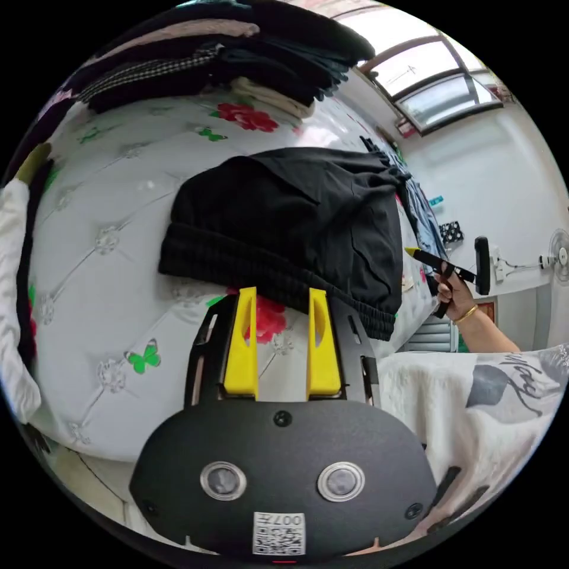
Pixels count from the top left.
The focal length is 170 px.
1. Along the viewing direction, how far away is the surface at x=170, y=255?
about 16.1 centimetres
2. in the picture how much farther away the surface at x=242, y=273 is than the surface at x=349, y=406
about 14.8 centimetres
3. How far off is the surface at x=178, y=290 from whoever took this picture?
about 17.5 centimetres
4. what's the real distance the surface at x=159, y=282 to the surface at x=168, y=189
about 14.0 centimetres
